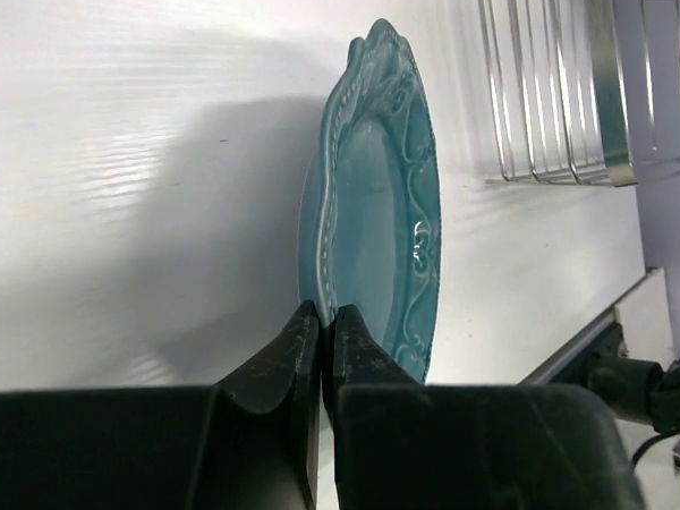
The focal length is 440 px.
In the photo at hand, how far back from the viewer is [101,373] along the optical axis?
176 mm

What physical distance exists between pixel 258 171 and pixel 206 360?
9.5 centimetres

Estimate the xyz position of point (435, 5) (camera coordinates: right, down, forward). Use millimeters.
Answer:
(71, -184, 326)

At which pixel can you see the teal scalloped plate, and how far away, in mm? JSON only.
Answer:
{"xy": [381, 212], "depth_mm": 225}

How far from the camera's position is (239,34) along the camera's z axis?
222 millimetres

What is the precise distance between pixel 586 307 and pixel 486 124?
0.251 m

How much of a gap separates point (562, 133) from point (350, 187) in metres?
0.352

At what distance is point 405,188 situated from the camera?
0.239 metres

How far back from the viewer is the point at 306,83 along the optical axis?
0.810 ft

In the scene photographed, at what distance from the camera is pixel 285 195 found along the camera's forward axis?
0.771ft

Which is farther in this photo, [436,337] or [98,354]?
[436,337]

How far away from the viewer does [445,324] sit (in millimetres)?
317

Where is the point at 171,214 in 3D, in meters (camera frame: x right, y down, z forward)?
(-0.074, -0.018, 0.197)

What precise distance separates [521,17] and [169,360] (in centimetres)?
42.1

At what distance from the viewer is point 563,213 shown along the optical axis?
0.450 meters

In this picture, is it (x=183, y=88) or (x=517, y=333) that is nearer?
(x=183, y=88)

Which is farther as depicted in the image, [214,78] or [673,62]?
[673,62]

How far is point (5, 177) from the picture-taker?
160 millimetres
